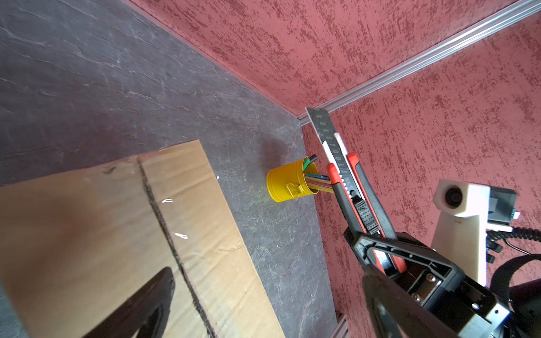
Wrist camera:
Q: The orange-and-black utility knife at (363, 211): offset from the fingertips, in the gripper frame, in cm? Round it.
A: Move the gripper 9 centimeters right, 3 centimeters down and 8 centimeters forward.
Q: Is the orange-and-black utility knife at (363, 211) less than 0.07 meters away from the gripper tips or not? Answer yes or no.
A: No.
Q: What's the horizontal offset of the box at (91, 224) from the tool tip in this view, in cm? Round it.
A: Close to 10 centimeters left.
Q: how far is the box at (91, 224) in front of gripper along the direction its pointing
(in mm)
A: 23 millimeters forward.
